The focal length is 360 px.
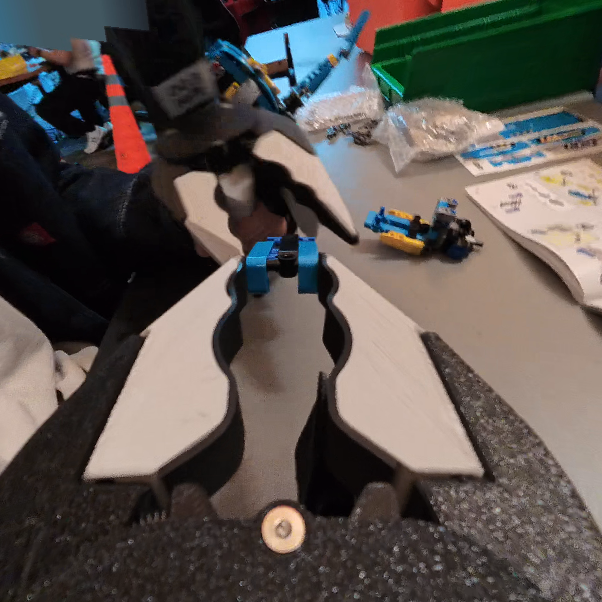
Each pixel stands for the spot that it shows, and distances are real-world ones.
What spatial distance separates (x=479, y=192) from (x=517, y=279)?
13.4 cm

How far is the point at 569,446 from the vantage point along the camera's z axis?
0.20m

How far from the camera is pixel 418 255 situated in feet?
1.11

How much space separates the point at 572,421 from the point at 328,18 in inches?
70.75

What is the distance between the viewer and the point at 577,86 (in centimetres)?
52.3

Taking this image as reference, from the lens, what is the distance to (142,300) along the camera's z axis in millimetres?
331

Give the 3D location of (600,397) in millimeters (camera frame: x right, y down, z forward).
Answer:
(173, 55, 220)

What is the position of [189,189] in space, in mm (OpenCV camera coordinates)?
(-68, -69, 218)

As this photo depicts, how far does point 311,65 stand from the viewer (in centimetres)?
96.7

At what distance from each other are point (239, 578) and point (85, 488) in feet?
0.10

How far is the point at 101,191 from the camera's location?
1.168ft

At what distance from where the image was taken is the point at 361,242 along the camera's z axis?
36.9 centimetres

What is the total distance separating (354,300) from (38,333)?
33.3 centimetres

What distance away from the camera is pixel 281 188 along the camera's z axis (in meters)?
0.24

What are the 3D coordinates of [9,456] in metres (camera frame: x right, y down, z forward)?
(-0.206, 0.109, 0.251)

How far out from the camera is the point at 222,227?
7.71 inches
